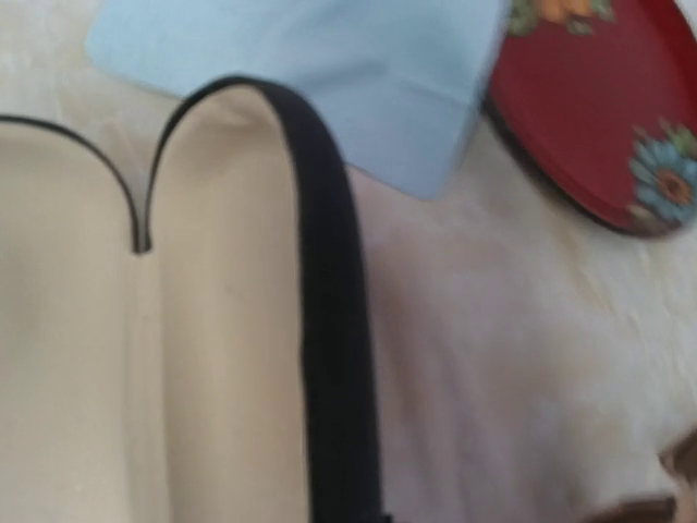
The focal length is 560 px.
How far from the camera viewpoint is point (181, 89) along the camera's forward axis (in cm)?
16.4

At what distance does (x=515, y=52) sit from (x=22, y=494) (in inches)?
8.88

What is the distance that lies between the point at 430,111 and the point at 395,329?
7.8 centimetres

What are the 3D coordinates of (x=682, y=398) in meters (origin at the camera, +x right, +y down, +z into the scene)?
(0.154, 0.062, 0.225)

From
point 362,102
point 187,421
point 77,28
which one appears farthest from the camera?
point 362,102

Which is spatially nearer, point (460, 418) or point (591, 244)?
point (460, 418)

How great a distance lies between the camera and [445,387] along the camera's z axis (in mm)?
181

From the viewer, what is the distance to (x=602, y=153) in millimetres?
218

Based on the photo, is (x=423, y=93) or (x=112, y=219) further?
(x=423, y=93)

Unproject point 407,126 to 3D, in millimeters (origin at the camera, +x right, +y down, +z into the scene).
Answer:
(23, -47, 191)

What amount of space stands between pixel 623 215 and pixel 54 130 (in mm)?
202

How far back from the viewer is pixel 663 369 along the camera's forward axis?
0.222 metres

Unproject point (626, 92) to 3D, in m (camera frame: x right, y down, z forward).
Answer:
(0.130, -0.078, 0.233)

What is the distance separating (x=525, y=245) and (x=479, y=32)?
0.263 ft

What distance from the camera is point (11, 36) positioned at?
0.149 metres

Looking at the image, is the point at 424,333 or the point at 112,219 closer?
the point at 112,219

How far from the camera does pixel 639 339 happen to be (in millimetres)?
219

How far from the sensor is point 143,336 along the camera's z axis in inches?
5.30

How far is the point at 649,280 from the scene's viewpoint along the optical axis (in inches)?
8.94

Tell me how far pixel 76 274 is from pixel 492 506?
152mm

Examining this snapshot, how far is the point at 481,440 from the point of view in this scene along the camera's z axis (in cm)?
18.2

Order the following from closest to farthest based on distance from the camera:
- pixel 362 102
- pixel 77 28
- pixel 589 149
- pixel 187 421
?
1. pixel 187 421
2. pixel 77 28
3. pixel 362 102
4. pixel 589 149

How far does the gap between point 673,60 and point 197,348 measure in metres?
0.262
